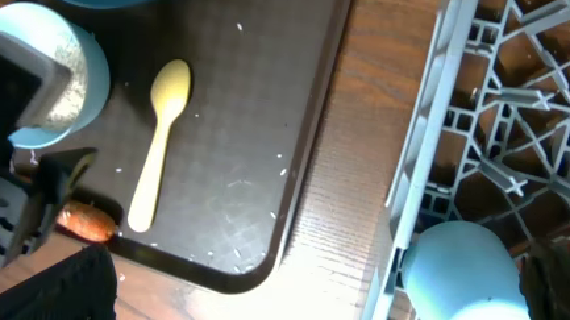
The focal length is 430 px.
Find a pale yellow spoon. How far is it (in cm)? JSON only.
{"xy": [173, 83], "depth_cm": 36.9}
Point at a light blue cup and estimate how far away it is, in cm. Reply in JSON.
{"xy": [29, 21], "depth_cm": 35.6}
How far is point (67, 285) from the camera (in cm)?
7.8
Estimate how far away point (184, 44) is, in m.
0.372
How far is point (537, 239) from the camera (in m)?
0.325
